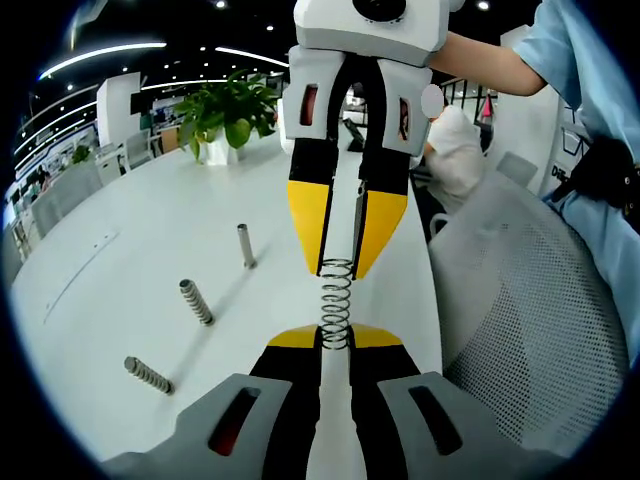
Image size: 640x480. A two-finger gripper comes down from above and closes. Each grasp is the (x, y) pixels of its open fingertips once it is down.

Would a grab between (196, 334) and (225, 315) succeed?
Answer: No

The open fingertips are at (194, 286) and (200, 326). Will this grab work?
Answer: Yes

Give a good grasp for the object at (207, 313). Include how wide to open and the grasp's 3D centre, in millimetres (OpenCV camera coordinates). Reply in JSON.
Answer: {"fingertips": [[184, 313], [211, 296]], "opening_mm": 33, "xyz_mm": [-122, 66, 163]}

